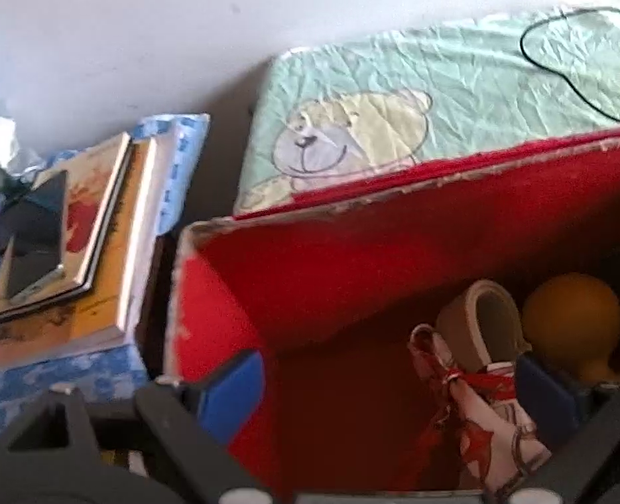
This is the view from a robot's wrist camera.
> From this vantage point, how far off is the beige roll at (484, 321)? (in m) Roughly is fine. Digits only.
0.25
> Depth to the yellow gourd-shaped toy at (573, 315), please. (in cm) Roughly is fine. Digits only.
22
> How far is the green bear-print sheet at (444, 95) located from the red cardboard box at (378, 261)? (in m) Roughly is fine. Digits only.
0.28
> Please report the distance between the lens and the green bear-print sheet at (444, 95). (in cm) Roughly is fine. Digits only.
45
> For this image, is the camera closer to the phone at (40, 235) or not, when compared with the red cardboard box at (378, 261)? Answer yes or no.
no
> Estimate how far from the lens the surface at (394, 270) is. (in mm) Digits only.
246
